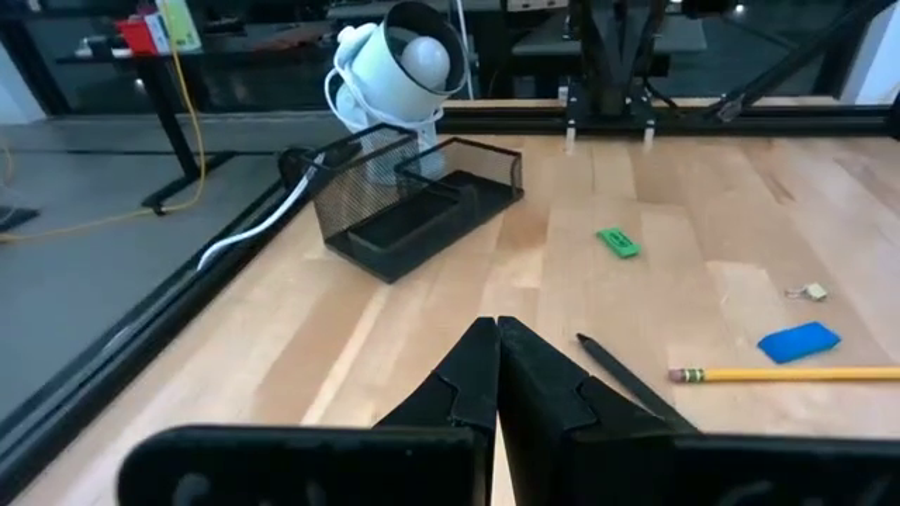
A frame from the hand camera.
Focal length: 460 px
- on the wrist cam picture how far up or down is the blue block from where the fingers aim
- 10.7cm down.
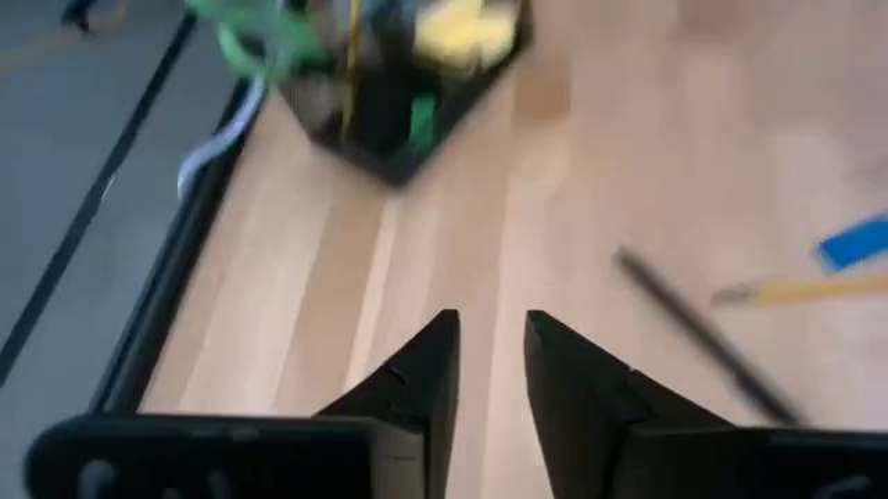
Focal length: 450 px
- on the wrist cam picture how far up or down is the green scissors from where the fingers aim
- 9.8cm up.
